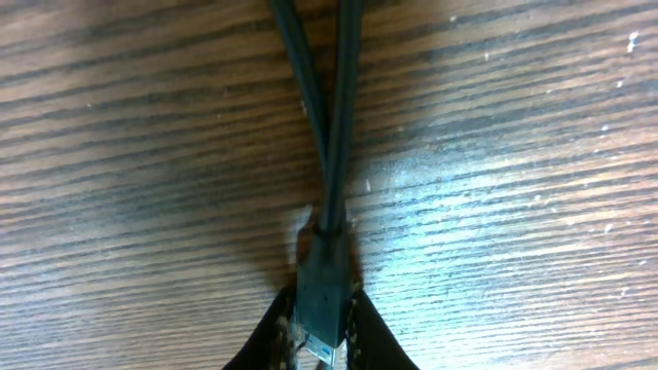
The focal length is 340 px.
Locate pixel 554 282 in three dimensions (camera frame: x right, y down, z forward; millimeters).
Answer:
(62, 26, 91)

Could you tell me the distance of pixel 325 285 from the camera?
0.275 ft

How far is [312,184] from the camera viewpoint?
0.07 m

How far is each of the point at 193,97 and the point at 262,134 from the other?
15 mm

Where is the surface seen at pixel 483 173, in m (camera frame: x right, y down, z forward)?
(0.033, -0.003, 0.073)

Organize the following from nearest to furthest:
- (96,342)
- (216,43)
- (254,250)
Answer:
(216,43) < (254,250) < (96,342)

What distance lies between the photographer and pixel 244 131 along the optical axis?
6.8 cm

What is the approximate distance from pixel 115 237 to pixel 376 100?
0.242ft

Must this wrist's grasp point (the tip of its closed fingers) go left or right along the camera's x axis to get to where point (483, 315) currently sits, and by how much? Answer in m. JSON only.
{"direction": "right", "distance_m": 0.047}

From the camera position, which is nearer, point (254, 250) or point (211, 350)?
point (254, 250)

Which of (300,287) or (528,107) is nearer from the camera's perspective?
(528,107)

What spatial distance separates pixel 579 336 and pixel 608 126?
2.90 inches

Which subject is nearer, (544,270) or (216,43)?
(216,43)

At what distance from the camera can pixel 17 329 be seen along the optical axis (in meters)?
0.11

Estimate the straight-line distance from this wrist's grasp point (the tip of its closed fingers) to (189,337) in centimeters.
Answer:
4.9

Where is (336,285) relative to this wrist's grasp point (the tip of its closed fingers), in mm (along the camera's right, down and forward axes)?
(3, -9, -12)

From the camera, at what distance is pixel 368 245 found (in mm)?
85

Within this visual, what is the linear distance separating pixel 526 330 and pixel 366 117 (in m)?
0.09

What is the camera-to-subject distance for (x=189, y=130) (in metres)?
0.07

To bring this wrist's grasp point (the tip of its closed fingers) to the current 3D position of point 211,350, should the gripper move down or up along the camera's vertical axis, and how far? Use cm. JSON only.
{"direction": "down", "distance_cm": 2.2}

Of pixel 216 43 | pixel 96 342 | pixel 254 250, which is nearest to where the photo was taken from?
pixel 216 43

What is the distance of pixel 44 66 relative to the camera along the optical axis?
62 millimetres

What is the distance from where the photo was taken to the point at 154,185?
7.6cm

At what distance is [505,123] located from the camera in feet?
0.22

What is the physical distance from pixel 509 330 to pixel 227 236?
90 mm

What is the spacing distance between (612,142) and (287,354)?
0.08m

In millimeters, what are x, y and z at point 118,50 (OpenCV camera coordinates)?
(-38, -25, 60)
